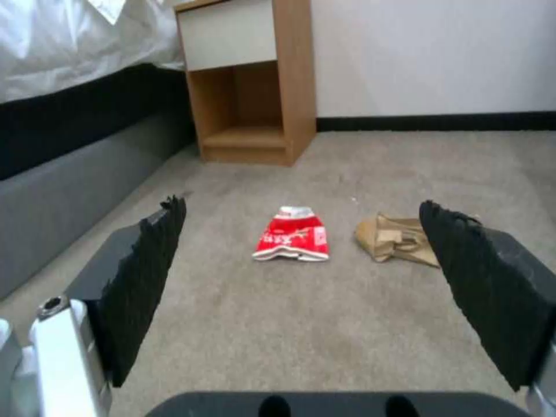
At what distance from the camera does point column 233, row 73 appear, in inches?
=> 51.5
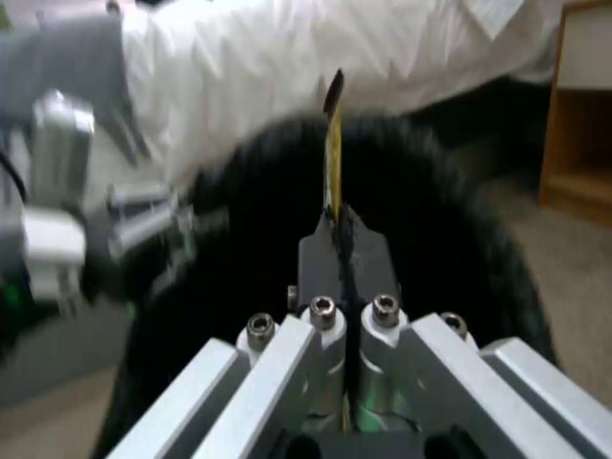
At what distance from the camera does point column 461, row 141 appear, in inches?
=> 37.0
